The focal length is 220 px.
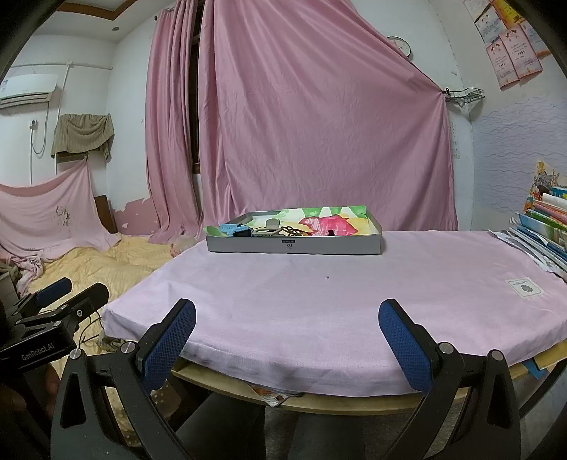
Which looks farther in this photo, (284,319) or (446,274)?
(446,274)

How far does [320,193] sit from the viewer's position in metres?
1.188

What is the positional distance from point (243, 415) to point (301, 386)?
267 mm

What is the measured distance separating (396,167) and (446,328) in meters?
1.118

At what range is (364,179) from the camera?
112.2 centimetres

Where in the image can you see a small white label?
(523, 287)

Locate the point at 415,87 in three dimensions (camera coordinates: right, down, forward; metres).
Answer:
(0.763, -0.882, 0.870)

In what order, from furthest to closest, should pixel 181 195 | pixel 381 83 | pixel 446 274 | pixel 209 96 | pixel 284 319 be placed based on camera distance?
1. pixel 181 195
2. pixel 209 96
3. pixel 381 83
4. pixel 446 274
5. pixel 284 319

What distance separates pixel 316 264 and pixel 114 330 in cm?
34.5

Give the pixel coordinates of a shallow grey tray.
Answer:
[294,245]

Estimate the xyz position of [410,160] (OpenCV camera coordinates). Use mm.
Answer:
(702, -442, 1022)

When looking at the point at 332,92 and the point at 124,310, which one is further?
the point at 332,92

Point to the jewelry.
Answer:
(262, 230)

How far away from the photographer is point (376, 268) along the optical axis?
0.311m

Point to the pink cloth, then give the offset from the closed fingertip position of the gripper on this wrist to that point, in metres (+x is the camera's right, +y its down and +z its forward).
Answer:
(319, 301), offset (0.039, 0.037, 0.119)

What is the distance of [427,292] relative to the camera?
0.229m

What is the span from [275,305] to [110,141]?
2.760 metres

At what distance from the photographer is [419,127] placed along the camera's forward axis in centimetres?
95.6

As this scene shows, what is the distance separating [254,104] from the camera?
112.0 cm

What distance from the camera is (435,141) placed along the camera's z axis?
3.074ft

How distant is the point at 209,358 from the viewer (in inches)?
7.43
